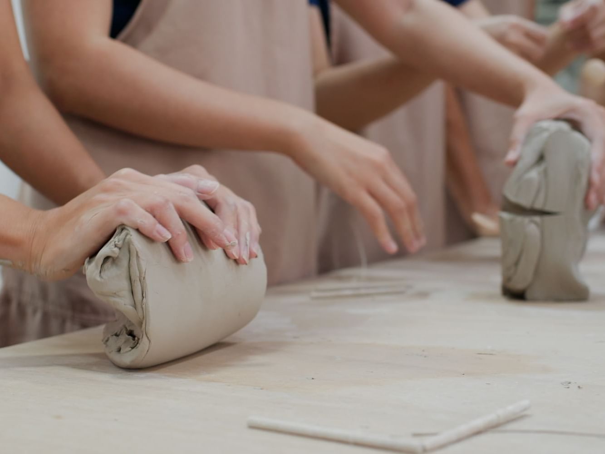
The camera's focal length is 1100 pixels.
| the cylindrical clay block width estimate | 14.2 centimeters |
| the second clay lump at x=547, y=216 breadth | 9.6 centimeters |
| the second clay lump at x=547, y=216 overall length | 19.4 centimeters |
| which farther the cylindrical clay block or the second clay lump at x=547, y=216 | the second clay lump |
